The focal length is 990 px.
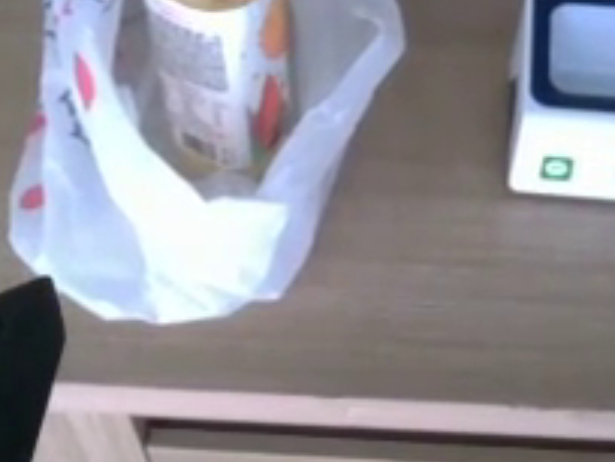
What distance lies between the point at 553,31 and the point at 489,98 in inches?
2.74

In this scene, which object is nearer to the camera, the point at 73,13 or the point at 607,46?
the point at 73,13

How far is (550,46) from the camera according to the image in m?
0.582

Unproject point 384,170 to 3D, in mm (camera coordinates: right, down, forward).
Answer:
(45, -34, 607)

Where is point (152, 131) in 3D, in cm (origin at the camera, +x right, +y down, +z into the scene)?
(-9.1, -5.6, 60.5)

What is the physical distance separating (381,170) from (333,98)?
109 millimetres

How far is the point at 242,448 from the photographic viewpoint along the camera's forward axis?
0.593 metres

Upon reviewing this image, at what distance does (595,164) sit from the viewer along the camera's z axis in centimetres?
56.5

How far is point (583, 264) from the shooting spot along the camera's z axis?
1.831ft

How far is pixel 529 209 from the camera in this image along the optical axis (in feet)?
1.918

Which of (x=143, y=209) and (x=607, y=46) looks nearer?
(x=143, y=209)

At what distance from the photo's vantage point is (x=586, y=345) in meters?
0.522

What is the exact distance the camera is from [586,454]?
0.588 metres

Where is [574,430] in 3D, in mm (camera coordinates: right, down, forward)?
(136, 102, 505)

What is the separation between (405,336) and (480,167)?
13.2 cm

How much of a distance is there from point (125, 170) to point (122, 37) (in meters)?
0.131

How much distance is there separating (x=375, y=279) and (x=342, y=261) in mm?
22

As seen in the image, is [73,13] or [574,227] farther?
[574,227]

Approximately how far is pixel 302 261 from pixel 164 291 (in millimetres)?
78

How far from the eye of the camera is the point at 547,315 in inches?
21.06

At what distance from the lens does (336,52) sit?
611 millimetres
